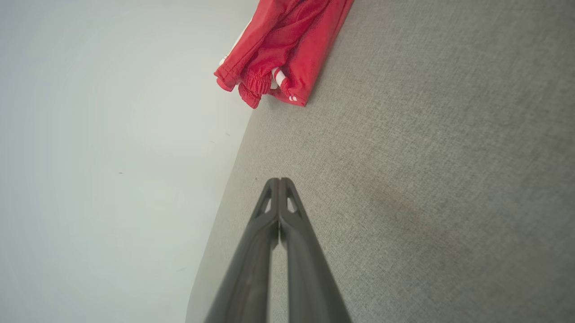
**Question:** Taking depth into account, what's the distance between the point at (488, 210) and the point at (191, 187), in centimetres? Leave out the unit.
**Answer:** 63.8

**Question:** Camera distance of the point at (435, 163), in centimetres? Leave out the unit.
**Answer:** 11.2

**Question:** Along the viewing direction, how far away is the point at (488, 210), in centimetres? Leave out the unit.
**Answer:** 9.1

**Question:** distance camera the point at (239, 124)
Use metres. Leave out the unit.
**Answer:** 0.565

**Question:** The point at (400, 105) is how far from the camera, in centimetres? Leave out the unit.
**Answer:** 13.7

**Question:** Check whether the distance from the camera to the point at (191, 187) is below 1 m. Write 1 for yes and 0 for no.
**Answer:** 1

